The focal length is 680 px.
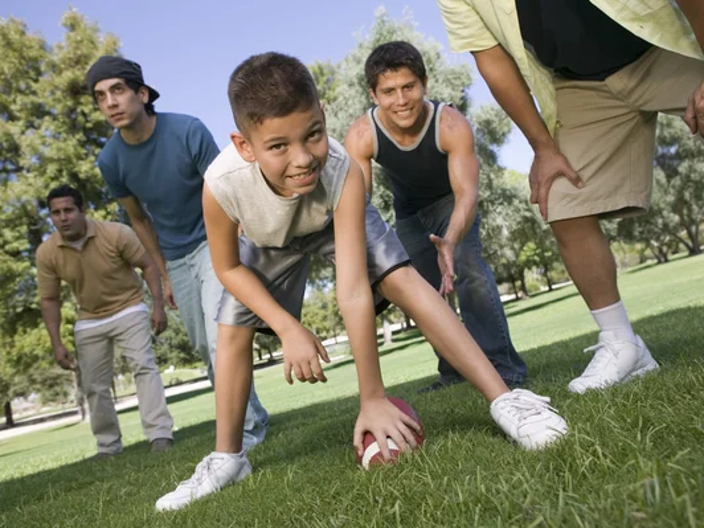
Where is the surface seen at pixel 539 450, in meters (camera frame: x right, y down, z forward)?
(0.64, 0.64, 2.32)

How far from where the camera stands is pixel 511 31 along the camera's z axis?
3.21m

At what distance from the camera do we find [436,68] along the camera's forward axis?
2818 cm

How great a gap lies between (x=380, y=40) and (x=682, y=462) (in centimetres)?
2872

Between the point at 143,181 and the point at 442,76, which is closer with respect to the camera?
the point at 143,181

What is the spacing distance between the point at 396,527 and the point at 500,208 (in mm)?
27693

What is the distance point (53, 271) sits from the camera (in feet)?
24.1

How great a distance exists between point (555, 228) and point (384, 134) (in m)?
1.75

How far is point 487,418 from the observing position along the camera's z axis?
341 centimetres

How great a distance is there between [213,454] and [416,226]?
2998 millimetres

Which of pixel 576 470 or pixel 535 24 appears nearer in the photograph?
pixel 576 470

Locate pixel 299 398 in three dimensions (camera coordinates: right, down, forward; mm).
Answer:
(-1020, 2633, 13169)

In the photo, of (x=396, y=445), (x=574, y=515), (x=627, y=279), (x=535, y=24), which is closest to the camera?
(x=574, y=515)

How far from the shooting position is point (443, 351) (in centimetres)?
304

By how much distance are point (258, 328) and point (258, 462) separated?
962 mm

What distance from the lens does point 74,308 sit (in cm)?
2614

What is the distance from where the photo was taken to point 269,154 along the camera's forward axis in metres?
2.89

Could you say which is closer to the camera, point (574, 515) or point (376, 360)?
point (574, 515)

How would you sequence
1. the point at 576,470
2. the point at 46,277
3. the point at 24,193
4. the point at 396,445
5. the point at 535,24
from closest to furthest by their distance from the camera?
the point at 576,470
the point at 396,445
the point at 535,24
the point at 46,277
the point at 24,193

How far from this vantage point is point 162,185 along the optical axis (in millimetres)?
5704

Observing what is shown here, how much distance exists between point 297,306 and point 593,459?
2.01 m

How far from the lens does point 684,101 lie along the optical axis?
3224mm

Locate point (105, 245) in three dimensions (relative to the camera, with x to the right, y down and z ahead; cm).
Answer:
(-267, -20, 729)
